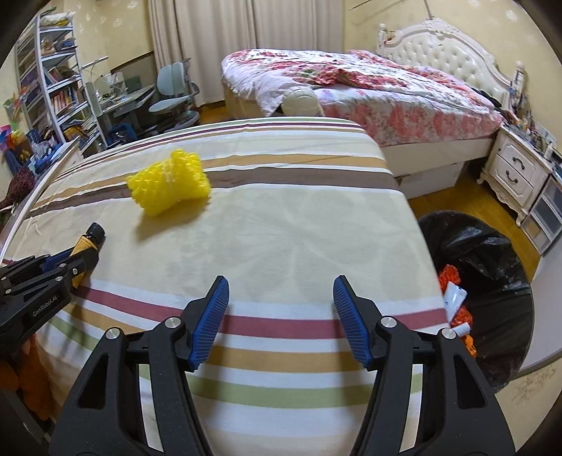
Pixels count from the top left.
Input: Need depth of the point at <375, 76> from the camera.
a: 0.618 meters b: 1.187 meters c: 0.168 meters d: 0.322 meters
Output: a
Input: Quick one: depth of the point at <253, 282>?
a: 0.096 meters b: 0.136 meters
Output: b
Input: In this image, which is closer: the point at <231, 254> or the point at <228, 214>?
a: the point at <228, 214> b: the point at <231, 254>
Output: b
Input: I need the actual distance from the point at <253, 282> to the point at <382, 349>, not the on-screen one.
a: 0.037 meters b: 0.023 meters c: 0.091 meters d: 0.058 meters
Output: c
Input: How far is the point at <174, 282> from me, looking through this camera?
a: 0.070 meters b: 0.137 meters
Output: b
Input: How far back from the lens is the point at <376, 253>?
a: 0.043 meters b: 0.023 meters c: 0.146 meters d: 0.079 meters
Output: c
